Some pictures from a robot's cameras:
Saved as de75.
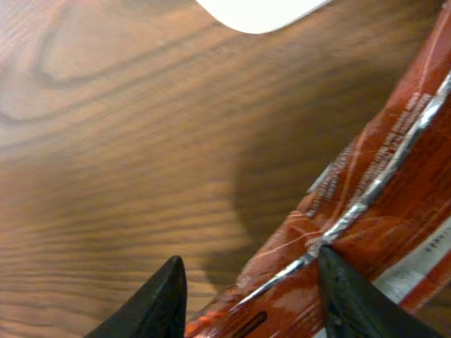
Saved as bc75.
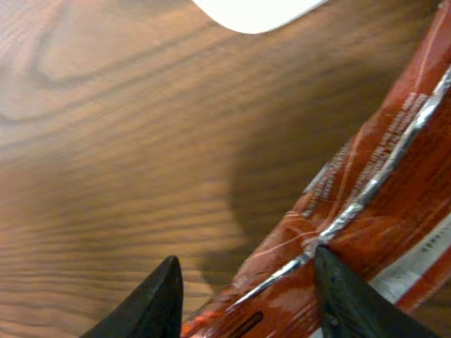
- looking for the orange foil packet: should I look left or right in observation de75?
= right
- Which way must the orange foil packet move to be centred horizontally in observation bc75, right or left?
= left
